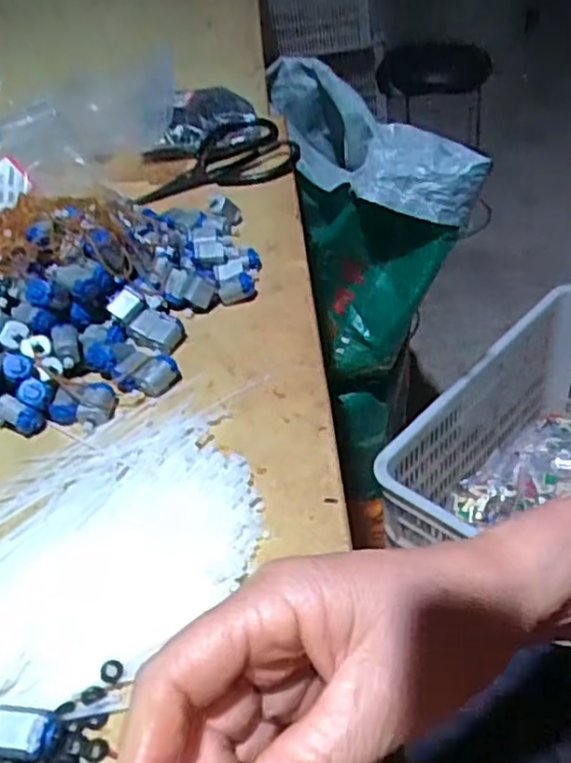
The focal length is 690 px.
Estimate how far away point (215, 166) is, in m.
0.713
